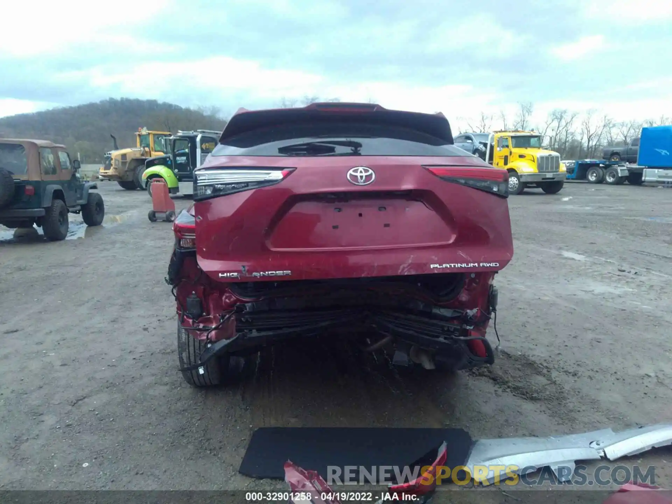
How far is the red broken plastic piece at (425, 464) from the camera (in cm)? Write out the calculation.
Edges: (445, 441), (396, 493)
True span ≈ 33.5 cm
Span in pixels = sqrt((445 - 396)^2 + (493 - 441)^2) = 71 px
Focal length ≈ 540 px
Depth = focal length * true span / span in pixels = 540 * 33.5 / 71 = 254.8 cm
